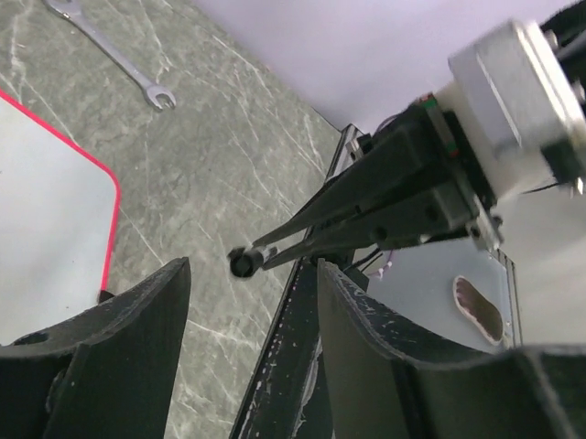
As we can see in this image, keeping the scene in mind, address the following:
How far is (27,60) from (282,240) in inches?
16.94

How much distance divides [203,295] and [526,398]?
17.88 inches

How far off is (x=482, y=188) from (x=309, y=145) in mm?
566

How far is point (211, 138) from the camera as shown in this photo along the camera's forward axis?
586 mm

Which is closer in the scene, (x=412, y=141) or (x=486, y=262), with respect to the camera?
(x=412, y=141)

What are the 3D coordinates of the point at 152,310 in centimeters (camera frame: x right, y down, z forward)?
(-3.6, 2.3, 9.9)

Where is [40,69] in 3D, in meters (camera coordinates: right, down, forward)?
(-0.308, -0.183, 0.461)

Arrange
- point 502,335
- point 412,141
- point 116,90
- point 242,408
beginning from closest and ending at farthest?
point 412,141 → point 242,408 → point 116,90 → point 502,335

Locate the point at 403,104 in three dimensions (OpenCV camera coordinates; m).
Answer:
(0.218, -0.228, 0.799)

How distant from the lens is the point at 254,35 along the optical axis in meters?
0.78

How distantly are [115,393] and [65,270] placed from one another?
299 mm

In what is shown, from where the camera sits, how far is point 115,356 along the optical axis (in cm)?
7.7

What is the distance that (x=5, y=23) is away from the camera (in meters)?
0.46

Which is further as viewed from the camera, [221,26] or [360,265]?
[221,26]

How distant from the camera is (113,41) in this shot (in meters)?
0.55

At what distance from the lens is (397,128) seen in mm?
186

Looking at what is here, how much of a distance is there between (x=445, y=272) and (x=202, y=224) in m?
0.54

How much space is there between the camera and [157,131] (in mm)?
530

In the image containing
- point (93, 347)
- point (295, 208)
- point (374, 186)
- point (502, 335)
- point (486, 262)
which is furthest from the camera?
point (486, 262)

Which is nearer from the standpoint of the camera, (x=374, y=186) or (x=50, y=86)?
(x=374, y=186)

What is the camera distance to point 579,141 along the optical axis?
12.8 centimetres

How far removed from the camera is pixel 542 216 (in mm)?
1080

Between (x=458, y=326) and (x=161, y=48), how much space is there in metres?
0.71
